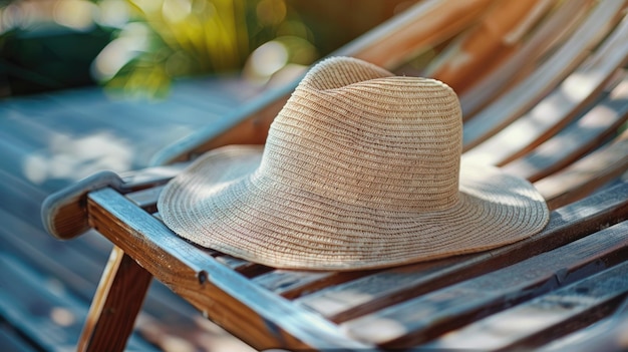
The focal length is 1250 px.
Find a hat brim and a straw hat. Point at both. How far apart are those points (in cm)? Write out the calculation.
Hat brim: at (332, 224), depth ≈ 114.4 cm
Straw hat: at (353, 181), depth ≈ 116.4 cm
Difference across the image ≈ 4.4 cm
Depth difference = 116.4 - 114.4 = 2.0 cm
Distance = √(difference across the image² + depth difference²) = √(4.4² + 2.0²) = 4.8 cm
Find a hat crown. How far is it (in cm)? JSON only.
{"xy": [367, 138], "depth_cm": 116.8}
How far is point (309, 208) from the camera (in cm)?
115.5
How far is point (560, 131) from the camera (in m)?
1.456
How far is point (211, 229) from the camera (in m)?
1.163
